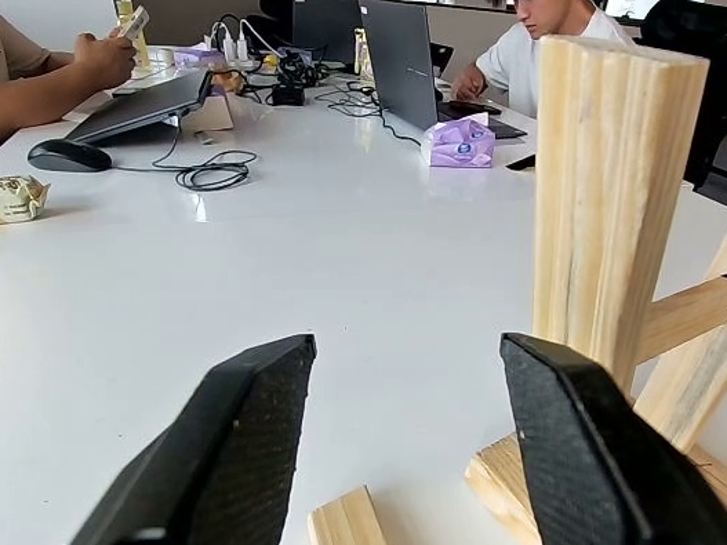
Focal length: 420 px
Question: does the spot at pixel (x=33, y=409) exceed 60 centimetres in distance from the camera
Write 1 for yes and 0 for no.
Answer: 0

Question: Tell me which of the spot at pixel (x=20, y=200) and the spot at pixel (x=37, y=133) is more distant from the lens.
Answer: spot at pixel (x=37, y=133)

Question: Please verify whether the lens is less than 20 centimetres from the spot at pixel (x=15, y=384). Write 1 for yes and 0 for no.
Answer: 0

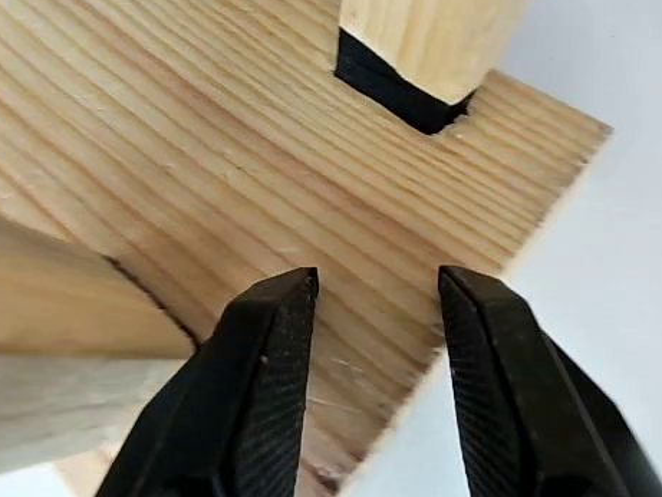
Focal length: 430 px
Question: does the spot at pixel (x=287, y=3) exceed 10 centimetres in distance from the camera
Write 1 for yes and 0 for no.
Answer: 1

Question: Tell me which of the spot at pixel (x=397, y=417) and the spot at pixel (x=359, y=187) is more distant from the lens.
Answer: spot at pixel (x=359, y=187)

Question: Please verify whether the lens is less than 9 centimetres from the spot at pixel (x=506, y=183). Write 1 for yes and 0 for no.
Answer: 0

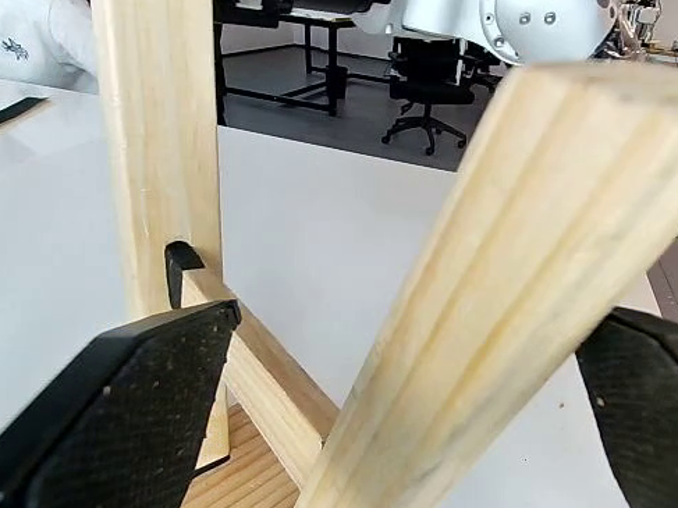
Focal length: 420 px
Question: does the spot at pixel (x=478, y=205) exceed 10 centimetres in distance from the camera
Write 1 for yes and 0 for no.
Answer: 0

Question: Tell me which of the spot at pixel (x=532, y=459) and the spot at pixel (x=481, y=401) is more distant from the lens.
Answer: spot at pixel (x=532, y=459)

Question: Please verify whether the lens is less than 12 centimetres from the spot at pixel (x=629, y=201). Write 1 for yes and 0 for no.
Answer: 1

